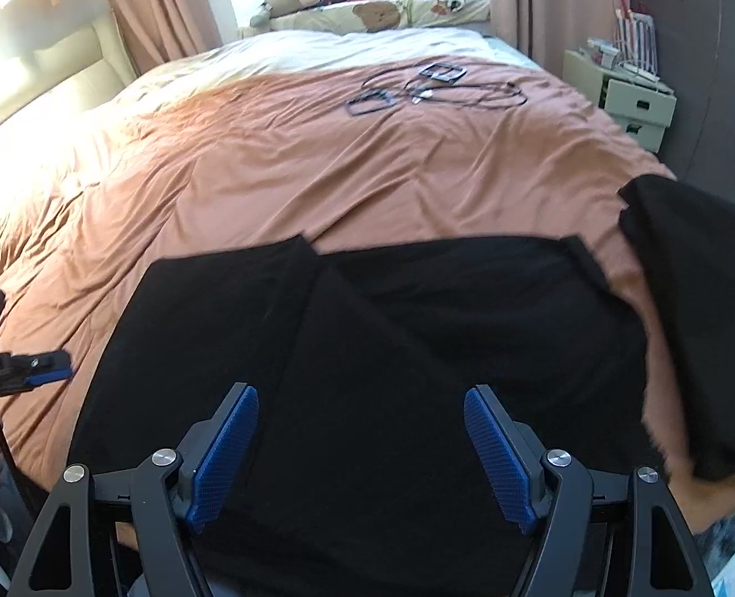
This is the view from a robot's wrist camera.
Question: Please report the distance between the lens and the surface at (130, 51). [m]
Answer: about 1.14 m

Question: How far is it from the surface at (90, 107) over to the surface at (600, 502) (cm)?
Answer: about 179 cm

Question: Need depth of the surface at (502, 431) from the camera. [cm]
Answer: about 9 cm

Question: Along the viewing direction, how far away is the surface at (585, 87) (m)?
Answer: about 1.04 m

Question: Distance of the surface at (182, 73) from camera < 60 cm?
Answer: no

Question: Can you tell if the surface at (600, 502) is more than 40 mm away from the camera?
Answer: yes

